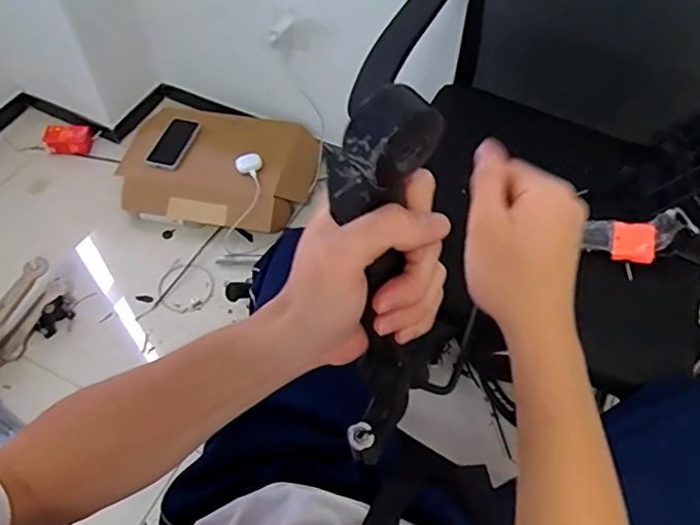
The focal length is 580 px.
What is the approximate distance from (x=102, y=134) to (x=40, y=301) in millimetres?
482

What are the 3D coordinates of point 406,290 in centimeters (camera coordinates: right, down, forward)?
(2.8, 1.4, 29.5)

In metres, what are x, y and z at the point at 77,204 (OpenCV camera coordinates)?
(-0.662, -0.141, 1.413)

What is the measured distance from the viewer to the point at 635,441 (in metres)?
0.585

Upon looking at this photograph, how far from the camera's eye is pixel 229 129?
1.425 m

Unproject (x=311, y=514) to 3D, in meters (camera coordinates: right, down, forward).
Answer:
(-0.030, 0.199, 0.459)

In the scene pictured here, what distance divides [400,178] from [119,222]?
127.6cm

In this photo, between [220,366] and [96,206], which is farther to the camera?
[96,206]

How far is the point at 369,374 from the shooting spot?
35.1 centimetres

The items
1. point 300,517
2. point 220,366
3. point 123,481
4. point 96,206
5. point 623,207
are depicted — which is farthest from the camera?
point 96,206

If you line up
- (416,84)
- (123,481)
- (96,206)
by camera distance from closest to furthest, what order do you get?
(123,481) < (416,84) < (96,206)

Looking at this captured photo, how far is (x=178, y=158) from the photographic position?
1347mm

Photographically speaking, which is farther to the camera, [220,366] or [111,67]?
[111,67]

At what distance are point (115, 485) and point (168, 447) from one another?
0.153 feet

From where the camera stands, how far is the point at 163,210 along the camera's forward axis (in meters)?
1.329

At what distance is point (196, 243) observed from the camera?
4.411 ft

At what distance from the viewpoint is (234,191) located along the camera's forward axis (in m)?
1.328

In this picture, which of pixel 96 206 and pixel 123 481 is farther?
pixel 96 206

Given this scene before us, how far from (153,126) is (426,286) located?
50.53 inches

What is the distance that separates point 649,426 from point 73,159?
139.5cm

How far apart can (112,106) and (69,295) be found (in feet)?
2.107

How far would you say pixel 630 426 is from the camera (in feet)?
1.968

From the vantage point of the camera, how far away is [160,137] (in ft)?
4.521
